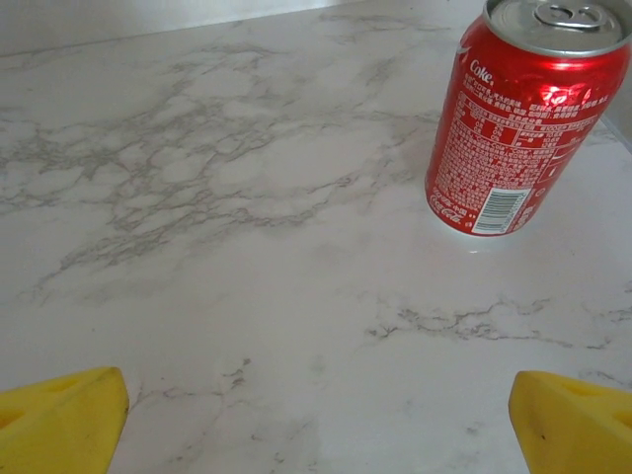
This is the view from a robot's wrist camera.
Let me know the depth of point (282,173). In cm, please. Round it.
27 centimeters

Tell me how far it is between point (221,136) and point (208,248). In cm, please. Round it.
10 centimeters

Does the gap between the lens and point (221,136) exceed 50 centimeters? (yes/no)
no

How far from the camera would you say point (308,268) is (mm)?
226 millimeters

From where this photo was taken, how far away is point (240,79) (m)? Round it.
0.33 meters

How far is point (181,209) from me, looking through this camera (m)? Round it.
0.26 meters

